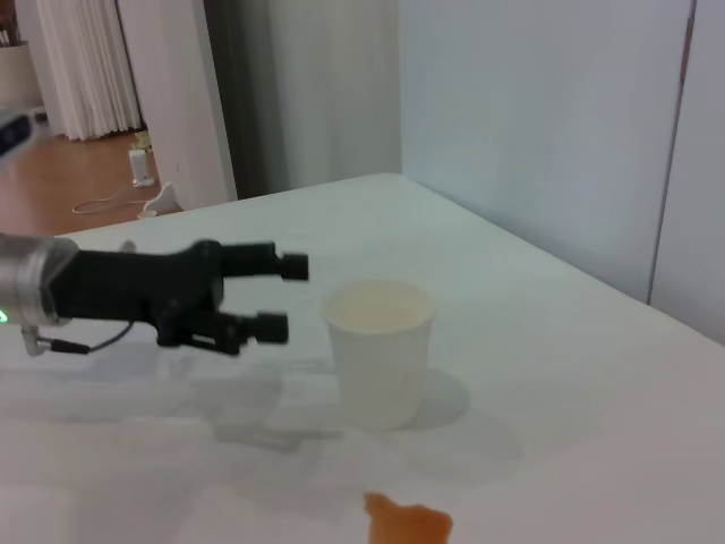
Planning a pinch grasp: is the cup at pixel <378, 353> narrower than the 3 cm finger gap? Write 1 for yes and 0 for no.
0
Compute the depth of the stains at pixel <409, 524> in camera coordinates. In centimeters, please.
38.0 cm.
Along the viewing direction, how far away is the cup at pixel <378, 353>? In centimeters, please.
41.3 cm.
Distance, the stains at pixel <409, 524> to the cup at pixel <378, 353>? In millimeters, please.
97 mm.
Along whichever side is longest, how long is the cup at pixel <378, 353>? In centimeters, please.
10.0 cm.
